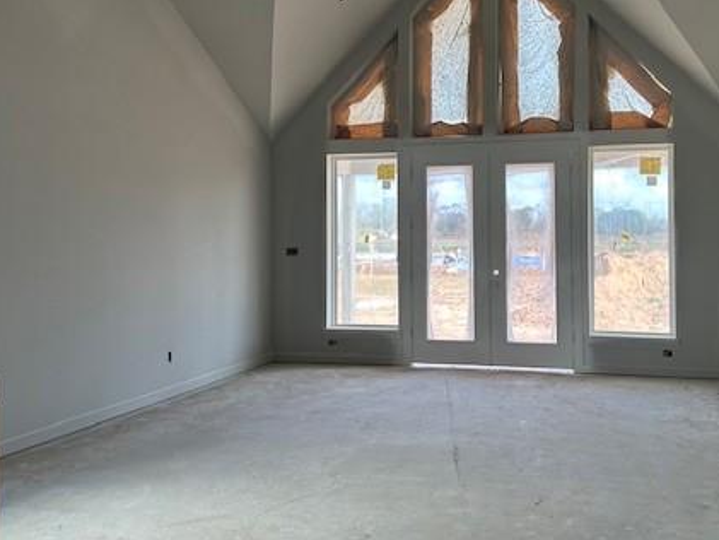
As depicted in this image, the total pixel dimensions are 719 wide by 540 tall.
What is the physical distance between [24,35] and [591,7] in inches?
193

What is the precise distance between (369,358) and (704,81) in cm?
421

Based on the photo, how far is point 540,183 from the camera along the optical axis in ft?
23.6

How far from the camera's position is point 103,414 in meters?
5.55

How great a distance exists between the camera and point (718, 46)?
5.64m

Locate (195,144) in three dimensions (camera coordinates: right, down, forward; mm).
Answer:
(-1410, -1095, 6536)

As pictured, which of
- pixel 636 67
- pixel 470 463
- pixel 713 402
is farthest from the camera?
pixel 636 67

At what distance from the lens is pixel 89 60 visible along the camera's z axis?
5.25 m

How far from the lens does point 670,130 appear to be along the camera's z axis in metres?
6.66

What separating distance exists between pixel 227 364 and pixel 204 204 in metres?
1.57

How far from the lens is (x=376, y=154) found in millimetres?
7747

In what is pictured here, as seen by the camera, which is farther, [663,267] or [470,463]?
[663,267]

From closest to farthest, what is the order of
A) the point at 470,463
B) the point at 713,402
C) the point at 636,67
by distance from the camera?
the point at 470,463 < the point at 713,402 < the point at 636,67

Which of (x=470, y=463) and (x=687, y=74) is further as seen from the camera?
(x=687, y=74)

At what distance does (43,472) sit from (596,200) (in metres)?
5.15

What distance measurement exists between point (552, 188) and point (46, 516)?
515cm

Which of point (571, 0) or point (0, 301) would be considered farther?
point (571, 0)

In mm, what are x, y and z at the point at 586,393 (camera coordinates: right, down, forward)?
(1902, 1034, 6146)

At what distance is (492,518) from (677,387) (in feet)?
11.8

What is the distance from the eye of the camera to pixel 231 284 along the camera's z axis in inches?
285

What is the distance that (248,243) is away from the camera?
7567mm

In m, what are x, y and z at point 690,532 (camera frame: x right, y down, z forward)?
(1.45, 1.15, 3.22)

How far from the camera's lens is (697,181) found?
6.62m
